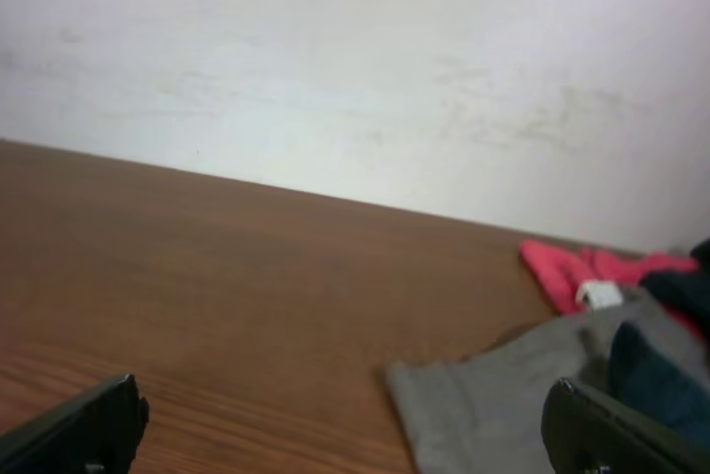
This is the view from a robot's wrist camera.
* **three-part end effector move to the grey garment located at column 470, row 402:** 92 mm right; 169 mm down; 168 mm forward.
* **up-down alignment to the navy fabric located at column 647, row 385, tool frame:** 132 mm down.
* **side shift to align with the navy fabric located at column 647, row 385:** 198 mm right.
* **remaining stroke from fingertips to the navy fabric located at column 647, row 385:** 145 mm.
